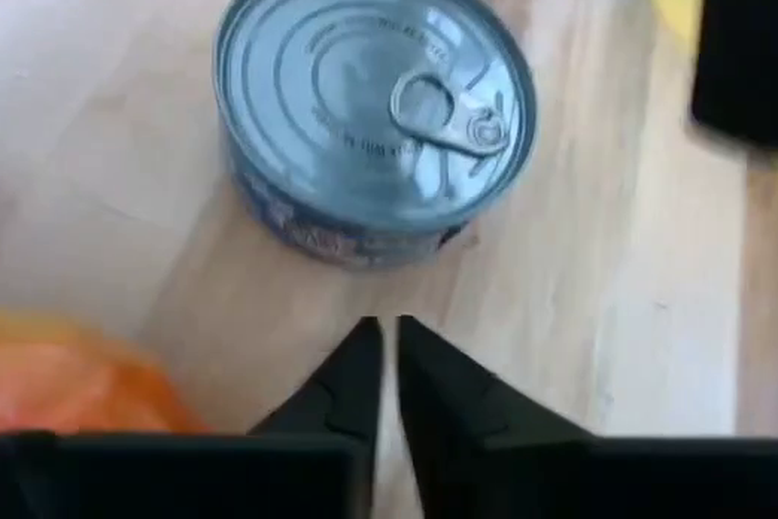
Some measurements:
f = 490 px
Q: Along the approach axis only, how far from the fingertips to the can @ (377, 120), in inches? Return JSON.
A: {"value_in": 0.6}
